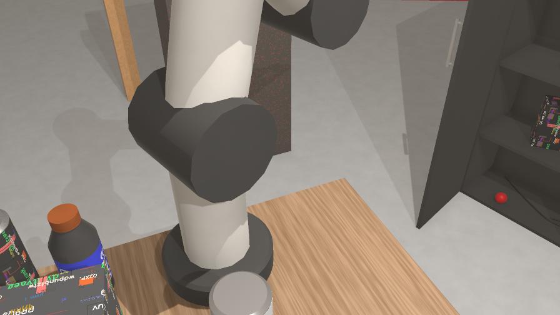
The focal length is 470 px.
Estimate the distance that separates pixel [54, 225] and the bottle seen at [74, 240].
A: 26mm
B: 13mm
A
For the log: distance between pixel [22, 255] and pixel [210, 242]?
A: 194mm
B: 106mm
A
In this photo, does pixel [22, 255] lie less than 1000mm from the point the shot was taken from?
A: No
B: Yes
B
How much distance separates the camera from the bottle seen at [74, 240]?
A: 115mm
B: 302mm
C: 490mm
D: 187mm
C
Need to know the nearer one: pixel [210, 242] or pixel [387, 218].
A: pixel [387, 218]
B: pixel [210, 242]
B
Tell me the distance between pixel [148, 159] and pixel [540, 118].
A: 984mm
B: 1489mm
B
